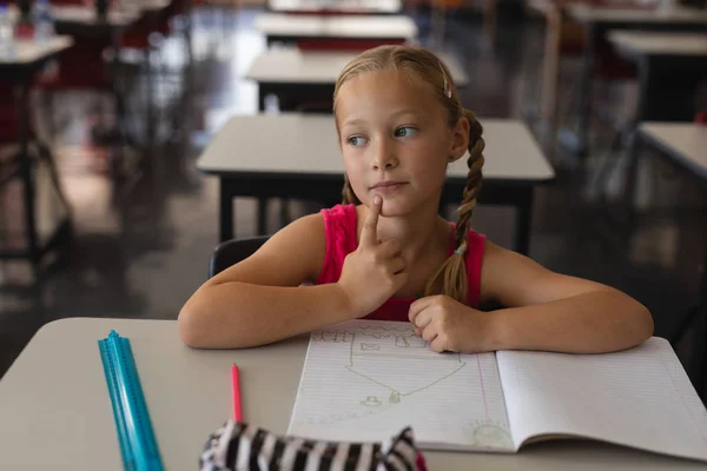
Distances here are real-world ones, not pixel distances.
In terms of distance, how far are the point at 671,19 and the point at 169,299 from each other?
154 inches

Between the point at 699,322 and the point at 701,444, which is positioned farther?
the point at 699,322

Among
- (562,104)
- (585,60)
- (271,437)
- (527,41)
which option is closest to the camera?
(271,437)

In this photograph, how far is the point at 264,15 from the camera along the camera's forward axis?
4949 mm

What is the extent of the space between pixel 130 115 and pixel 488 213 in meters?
2.72

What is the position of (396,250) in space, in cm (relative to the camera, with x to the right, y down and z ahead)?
(6, 2, 112)

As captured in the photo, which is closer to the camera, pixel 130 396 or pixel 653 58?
pixel 130 396

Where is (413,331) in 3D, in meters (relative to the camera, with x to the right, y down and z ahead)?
(0.08, 0.12, 1.09)

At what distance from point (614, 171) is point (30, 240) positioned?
3.15 m

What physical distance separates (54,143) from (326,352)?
172 inches

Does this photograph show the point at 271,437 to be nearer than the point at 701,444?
Yes

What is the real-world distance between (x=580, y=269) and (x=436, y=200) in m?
2.25

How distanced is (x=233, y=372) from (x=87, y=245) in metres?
2.68

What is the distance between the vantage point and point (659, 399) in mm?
926

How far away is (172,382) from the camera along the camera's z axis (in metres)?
0.96

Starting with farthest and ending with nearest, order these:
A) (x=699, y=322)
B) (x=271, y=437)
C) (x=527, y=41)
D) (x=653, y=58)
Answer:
1. (x=527, y=41)
2. (x=653, y=58)
3. (x=699, y=322)
4. (x=271, y=437)

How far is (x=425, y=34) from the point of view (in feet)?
32.2

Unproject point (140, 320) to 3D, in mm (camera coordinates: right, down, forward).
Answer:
(-279, 112, 1113)

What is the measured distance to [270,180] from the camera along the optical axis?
206 centimetres

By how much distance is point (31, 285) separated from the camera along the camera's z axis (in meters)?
3.05

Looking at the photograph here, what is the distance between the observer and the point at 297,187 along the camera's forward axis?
6.79 ft

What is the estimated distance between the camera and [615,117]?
20.2 feet

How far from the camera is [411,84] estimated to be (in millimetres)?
1136
